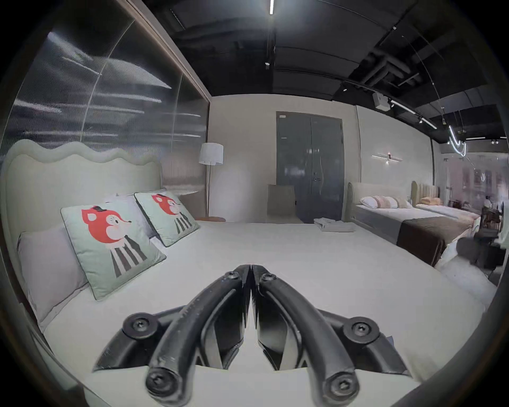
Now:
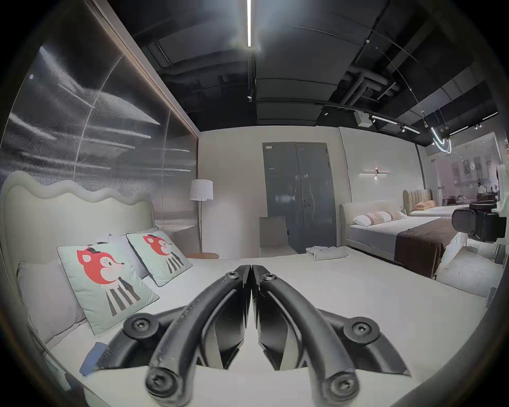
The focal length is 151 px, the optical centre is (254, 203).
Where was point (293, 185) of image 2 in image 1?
[304, 157]
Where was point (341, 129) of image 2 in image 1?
[358, 108]
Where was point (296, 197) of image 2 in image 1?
[305, 170]
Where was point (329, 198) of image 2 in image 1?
[339, 174]
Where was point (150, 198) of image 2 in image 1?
[159, 160]
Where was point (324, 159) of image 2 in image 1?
[337, 135]
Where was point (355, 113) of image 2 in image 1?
[374, 95]
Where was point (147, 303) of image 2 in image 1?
[153, 263]
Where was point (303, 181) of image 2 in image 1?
[315, 154]
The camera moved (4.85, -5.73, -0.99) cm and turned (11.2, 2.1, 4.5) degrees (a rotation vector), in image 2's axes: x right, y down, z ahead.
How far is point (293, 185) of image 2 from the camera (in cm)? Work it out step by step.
Match in image 1: (304, 157)
Lens distortion: small
With the camera's turn undone = (304, 157) rotated by (-11.2, -2.1, -4.5) degrees = (294, 185)
Disparity in x = 294 - 293 = 1 px, too small to triangulate
Depth by eye ≈ 294.3 cm
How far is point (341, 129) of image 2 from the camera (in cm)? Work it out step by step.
Match in image 1: (358, 108)
Lens distortion: too large to triangulate
Depth by eye ≈ 300.3 cm
